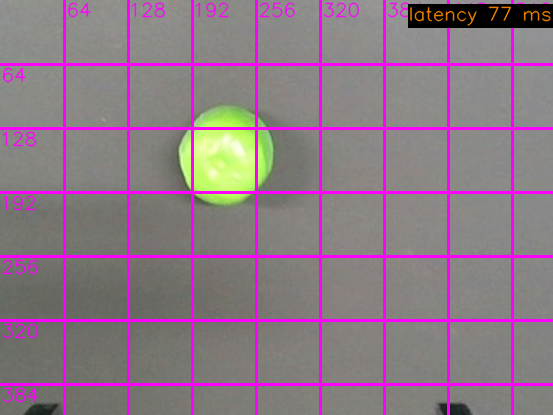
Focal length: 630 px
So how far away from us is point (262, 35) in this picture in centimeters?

~52.1 centimetres

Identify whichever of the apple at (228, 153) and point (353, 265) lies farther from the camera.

Point (353, 265)

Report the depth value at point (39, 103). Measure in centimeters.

~54.0 centimetres

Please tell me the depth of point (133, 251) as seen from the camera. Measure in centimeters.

~57.1 centimetres

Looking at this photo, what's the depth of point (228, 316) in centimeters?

~58.4 centimetres

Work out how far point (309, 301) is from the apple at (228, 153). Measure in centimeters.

~17.7 centimetres

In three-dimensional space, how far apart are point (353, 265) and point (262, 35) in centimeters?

~21.7 centimetres

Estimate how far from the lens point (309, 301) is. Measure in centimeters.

~57.8 centimetres

